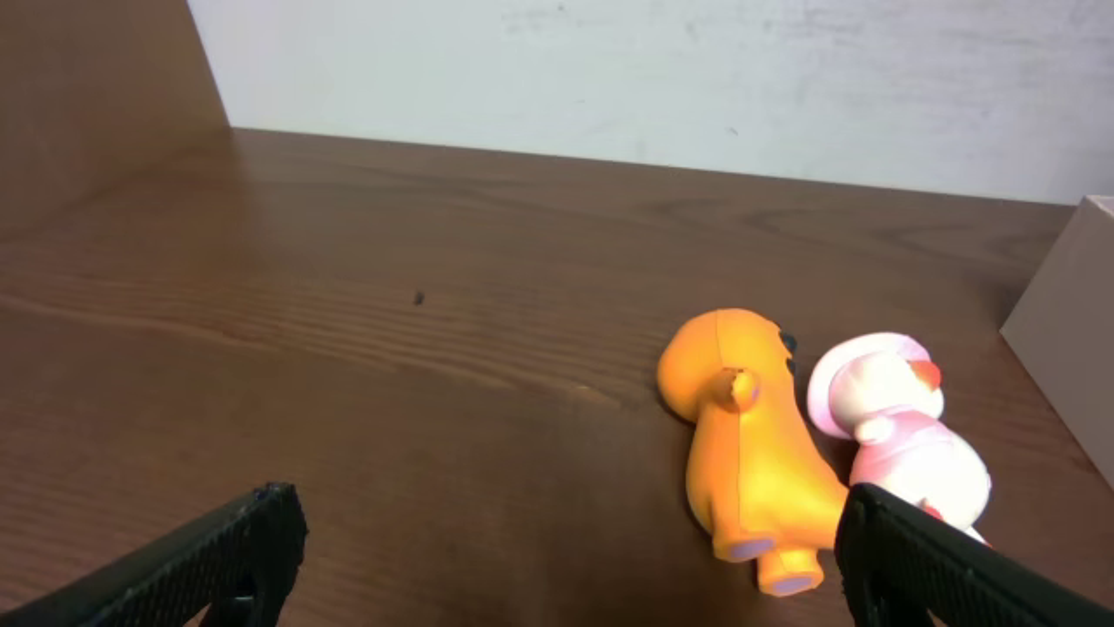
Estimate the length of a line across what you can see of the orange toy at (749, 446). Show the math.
Real size ≈ 13.3 cm
Edges: (703, 314), (801, 591)
Apparent size = √((801 − 703)² + (591 − 314)²) = 294 px
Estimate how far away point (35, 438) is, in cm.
30.1
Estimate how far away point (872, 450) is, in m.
0.254
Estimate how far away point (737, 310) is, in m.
0.295
